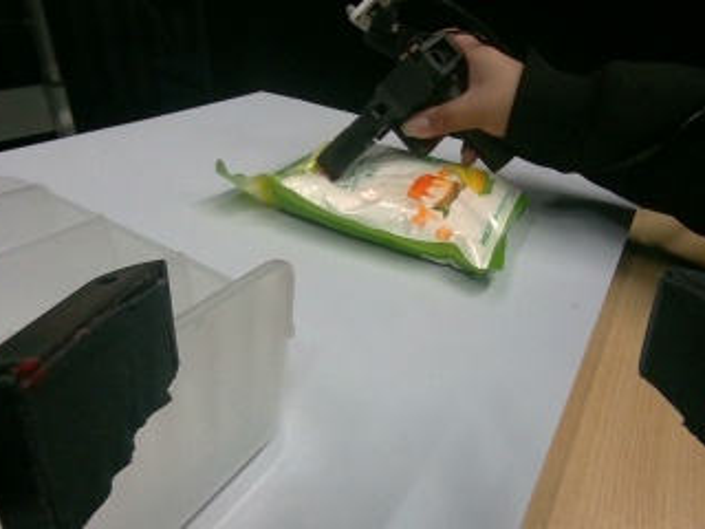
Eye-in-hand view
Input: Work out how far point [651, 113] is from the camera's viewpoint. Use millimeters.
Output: About 318 mm.
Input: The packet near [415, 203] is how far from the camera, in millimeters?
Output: The camera is 333 mm from the packet near [415, 203].
